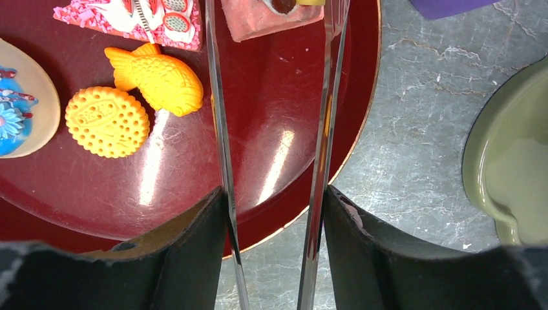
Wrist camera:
Prompt: vector from the fingertips to the orange pastry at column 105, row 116, camera axes (x right, y forward, z up), in centimetres?
Response: (-10.5, 2.2, 4.3)

